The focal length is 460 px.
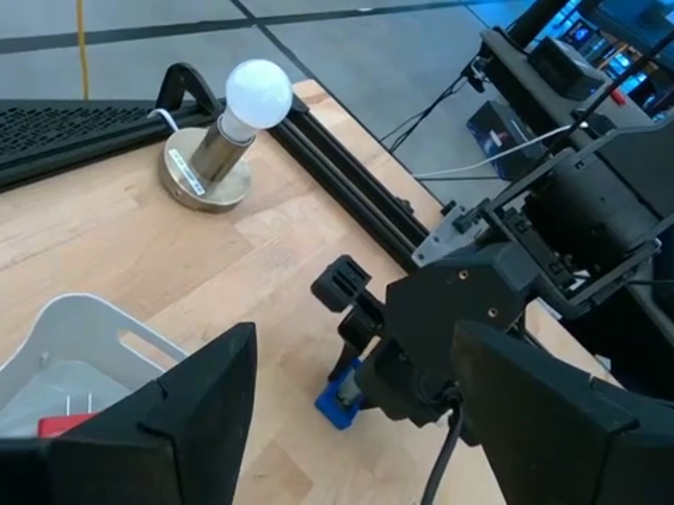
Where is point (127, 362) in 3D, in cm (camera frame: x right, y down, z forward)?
(-14.3, 7.5, 30.0)

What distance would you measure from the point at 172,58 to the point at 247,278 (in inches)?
75.06

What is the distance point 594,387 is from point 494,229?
0.224m

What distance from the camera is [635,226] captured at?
26.5cm

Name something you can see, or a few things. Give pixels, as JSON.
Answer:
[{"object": "black mesh plate", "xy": [42, 129]}]

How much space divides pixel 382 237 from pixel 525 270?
32.4cm

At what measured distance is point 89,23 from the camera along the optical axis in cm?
184.8

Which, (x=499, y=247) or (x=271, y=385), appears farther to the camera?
(x=271, y=385)

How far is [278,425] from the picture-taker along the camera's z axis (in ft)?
1.229

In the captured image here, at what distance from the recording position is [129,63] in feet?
6.012

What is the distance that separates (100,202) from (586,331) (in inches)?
31.67

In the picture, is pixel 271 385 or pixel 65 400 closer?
pixel 65 400

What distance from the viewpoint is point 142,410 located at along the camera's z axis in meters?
0.063

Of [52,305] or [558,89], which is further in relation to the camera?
[558,89]

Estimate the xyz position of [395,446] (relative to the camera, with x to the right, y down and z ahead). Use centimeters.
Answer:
(5.4, 18.1, 42.2)

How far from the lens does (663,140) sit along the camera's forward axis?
274 millimetres

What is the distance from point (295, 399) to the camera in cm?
39.7

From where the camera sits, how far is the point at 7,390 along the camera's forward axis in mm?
268
